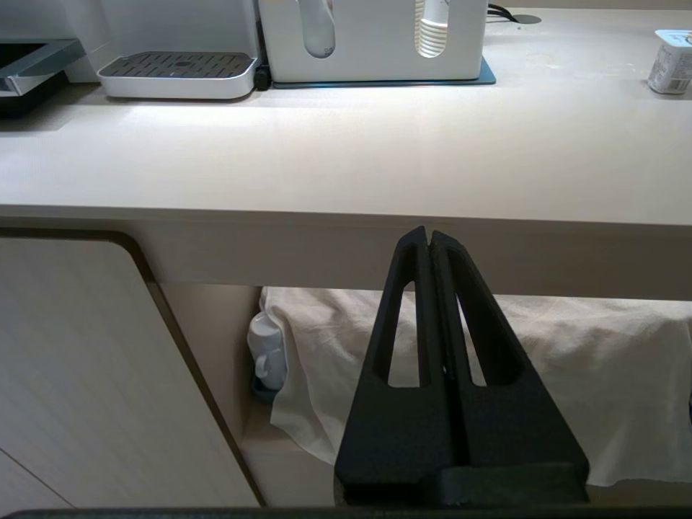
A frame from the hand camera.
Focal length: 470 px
camera to the cup at pixel <677, 63> distance pls
Round it.
=> The image puts the cup at pixel <677, 63> at a depth of 54 centimetres.
Any idea how far the cup at pixel <677, 63> is from the surface at <68, 432>? Round it.
=> distance from the cup at pixel <677, 63> to the surface at <68, 432> is roughly 100 centimetres
Depth check: which is nearer the camera, the surface at <654, 487> or the surface at <106, 487>?
=> Of the surface at <654, 487> and the surface at <106, 487>, the one in front from the camera's view is the surface at <654, 487>.
In this picture, how far from the camera is the surface at <99, 96>? Round it.
=> The surface at <99, 96> is at a depth of 63 centimetres.
how far away is the surface at <515, 202> from the surface at <106, 487>
Round it.
=> Going straight from the surface at <106, 487> to the surface at <515, 202> covers 92 centimetres.
